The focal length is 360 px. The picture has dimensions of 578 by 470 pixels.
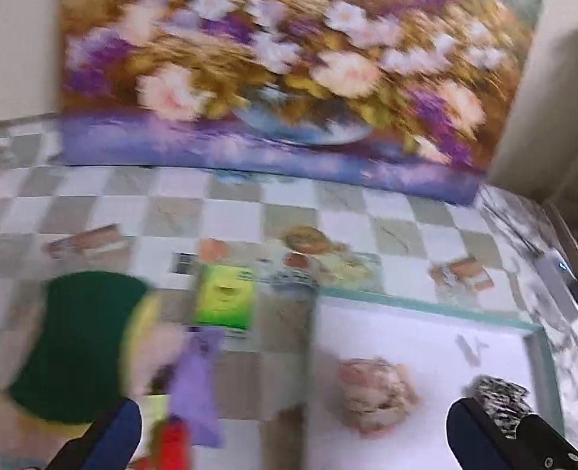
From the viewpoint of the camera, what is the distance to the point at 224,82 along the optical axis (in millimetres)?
397

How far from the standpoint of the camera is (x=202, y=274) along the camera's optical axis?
0.352 metres

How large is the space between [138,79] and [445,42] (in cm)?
37.0

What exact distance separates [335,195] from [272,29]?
224mm

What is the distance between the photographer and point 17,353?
25.9 cm

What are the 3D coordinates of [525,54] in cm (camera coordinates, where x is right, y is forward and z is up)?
(32.0, 37.8, 26.7)

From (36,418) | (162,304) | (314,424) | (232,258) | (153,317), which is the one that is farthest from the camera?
(232,258)

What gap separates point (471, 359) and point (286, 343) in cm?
20.3

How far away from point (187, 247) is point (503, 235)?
0.451m

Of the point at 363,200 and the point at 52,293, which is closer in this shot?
the point at 52,293

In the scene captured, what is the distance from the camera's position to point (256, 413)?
0.892 ft

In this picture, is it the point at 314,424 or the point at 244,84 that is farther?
the point at 244,84

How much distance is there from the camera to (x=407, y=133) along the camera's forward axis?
1.464 ft

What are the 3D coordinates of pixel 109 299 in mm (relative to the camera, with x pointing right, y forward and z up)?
(-103, 187, -33)

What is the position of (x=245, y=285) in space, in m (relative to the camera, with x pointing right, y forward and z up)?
(-0.039, 0.325, -0.045)

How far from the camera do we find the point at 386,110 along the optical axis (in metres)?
0.429

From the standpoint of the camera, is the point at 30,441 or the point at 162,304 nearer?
the point at 30,441

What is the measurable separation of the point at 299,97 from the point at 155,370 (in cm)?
33.9

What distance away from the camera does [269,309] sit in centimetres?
33.9

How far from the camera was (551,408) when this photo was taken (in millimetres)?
296

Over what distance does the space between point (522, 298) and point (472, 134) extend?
23.5cm

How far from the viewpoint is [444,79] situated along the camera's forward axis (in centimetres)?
40.5

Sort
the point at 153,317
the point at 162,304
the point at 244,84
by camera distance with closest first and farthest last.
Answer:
the point at 153,317 → the point at 162,304 → the point at 244,84
